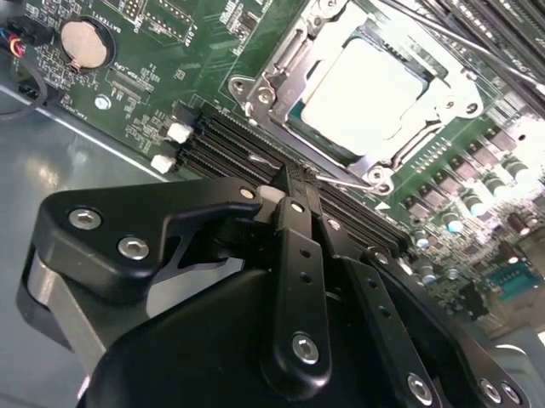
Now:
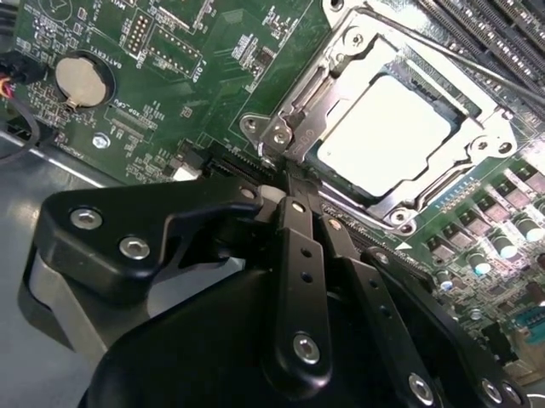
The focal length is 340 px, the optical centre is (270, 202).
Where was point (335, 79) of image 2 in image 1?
[312, 41]
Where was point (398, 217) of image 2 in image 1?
[375, 175]
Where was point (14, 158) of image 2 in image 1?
[21, 114]
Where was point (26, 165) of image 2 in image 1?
[34, 122]
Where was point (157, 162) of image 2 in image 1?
[153, 123]
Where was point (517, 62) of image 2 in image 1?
[479, 26]
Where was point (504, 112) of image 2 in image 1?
[468, 73]
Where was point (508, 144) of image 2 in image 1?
[475, 105]
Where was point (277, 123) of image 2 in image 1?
[261, 84]
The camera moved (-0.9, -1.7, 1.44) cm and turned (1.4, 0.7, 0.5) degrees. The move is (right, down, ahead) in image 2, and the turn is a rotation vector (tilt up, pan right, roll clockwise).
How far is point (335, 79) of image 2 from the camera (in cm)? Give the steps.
Same point in image 1: (312, 41)
Lens distortion: small
Without the rotation = (312, 41) rotated by (-1.4, -0.7, -0.5) degrees = (306, 51)
Shift in x = 306 - 335 = -29 px
Pixels from centre = 306 - 270 = 36 px
Depth = (focal length * move right - pixels from centre * move ahead) / shift = (340 * (-0.9) - 36 * 1.44) / (-29) = (-306 - 51.84) / (-29) = -357.84 / (-29) = 12.3 cm
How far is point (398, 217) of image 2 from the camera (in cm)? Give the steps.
Same point in image 1: (375, 175)
Lens distortion: small
Without the rotation = (375, 175) rotated by (-1.4, -0.7, -0.5) degrees = (370, 183)
Shift in y = 183 - 217 = -34 px
Pixels from centre = 183 - 202 = -19 px
Depth = (focal length * move down - pixels from centre * move ahead) / shift = (340 * (-1.7) - (-19) * 1.44) / (-34) = (-578 - (-27.36)) / (-34) = -550.64 / (-34) = 16.2 cm
